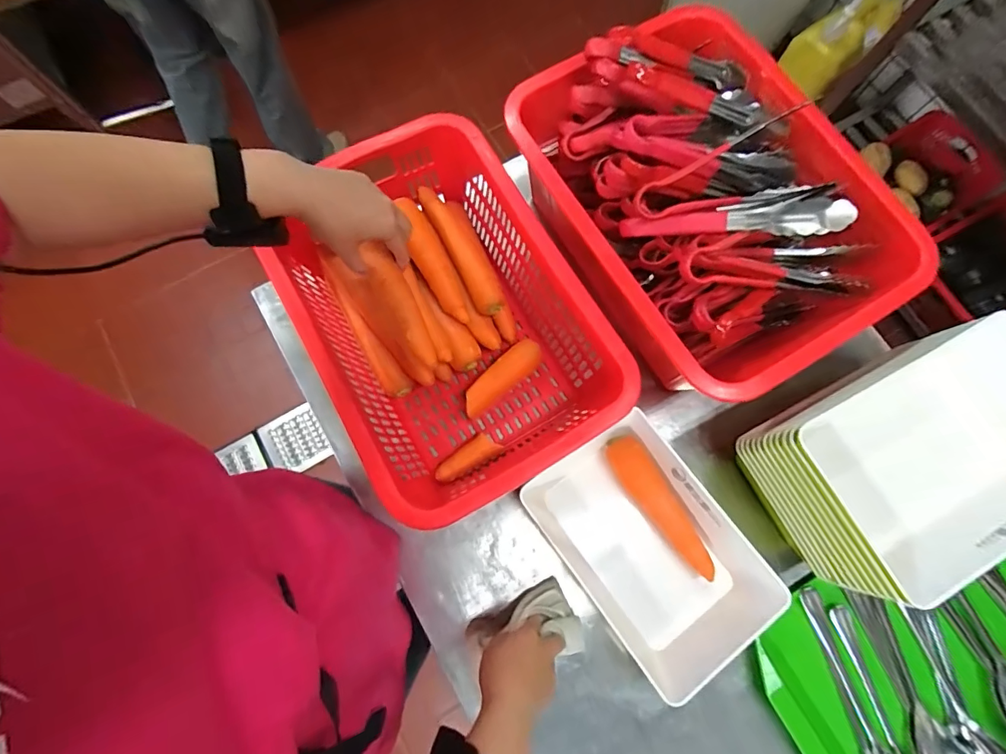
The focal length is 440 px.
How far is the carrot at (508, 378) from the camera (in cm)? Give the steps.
Endpoints: (465, 408), (540, 347)
Actual span: about 13.5 cm
Span in pixels = sqrt((540 - 465)^2 + (408 - 347)^2) = 97 px
Depth = focal length * actual span / span in pixels = 440 * 13.5 / 97 = 61.2 cm
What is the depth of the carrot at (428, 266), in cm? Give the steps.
Endpoints: (399, 198), (465, 324)
Actual span: about 18.9 cm
Span in pixels = sqrt((465 - 399)^2 + (324 - 198)^2) = 142 px
Depth = focal length * actual span / span in pixels = 440 * 18.9 / 142 = 58.6 cm
